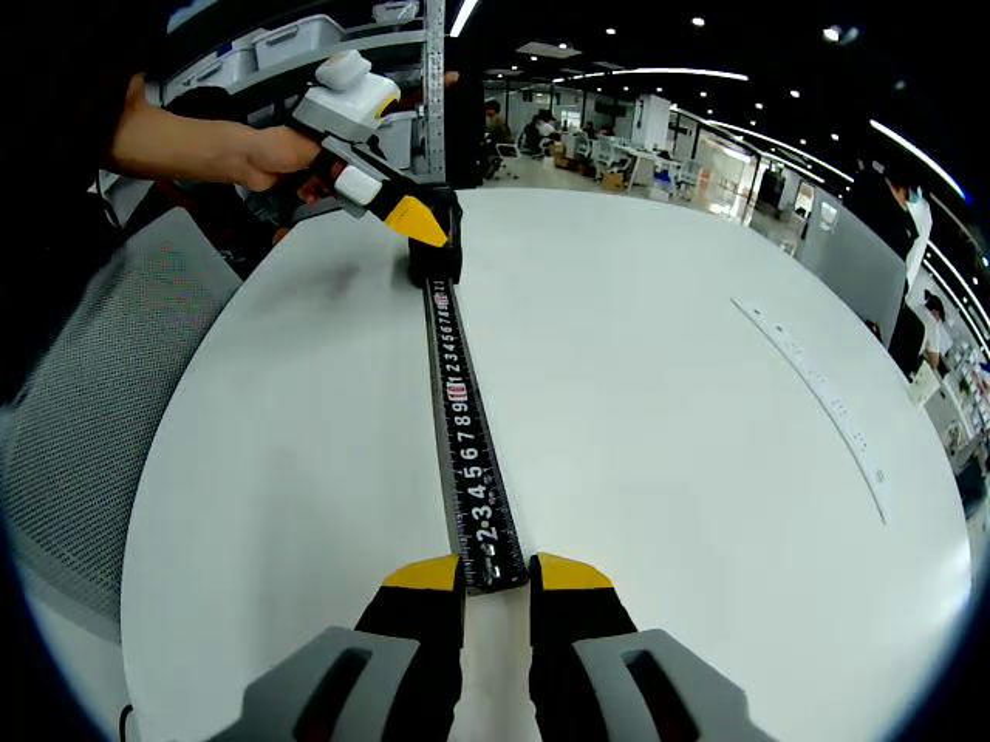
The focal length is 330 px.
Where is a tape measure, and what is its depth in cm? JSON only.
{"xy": [480, 513], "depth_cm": 12.7}
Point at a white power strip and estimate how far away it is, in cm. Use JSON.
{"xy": [771, 328], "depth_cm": 26.4}
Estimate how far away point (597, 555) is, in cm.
12.8
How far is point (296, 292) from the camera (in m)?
0.277
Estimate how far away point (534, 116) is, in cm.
392.3
